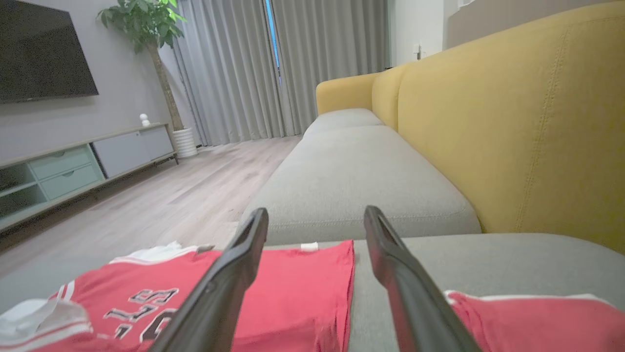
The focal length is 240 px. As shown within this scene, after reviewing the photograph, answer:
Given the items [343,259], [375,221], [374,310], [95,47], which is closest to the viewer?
[375,221]

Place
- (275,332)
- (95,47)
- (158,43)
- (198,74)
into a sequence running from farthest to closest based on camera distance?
(198,74) > (158,43) > (95,47) > (275,332)

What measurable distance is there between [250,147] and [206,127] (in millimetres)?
1062

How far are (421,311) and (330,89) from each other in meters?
2.726

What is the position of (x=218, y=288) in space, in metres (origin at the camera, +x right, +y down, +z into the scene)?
(-0.027, 0.027, 0.069)

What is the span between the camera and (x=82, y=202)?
205.3cm

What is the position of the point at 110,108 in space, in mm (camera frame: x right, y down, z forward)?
(-2070, -888, 2380)

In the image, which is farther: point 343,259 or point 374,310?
point 343,259

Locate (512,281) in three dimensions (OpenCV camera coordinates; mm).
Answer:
(223, 96, 260)

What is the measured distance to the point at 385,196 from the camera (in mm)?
540

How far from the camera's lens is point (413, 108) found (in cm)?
103.7

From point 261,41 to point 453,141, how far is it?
3.356 metres

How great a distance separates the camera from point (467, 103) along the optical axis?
0.561m

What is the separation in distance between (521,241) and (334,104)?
246.3 centimetres

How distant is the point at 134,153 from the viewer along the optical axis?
2242 millimetres

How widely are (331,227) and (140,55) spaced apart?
11.670 feet

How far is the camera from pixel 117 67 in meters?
2.477

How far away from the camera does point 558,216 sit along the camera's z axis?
40.1 cm

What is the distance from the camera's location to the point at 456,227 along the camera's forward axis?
0.483 m

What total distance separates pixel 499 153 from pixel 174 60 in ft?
13.653

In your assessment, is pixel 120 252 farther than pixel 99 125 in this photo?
No

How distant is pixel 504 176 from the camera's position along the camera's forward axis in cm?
44.9

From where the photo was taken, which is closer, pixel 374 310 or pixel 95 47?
pixel 374 310
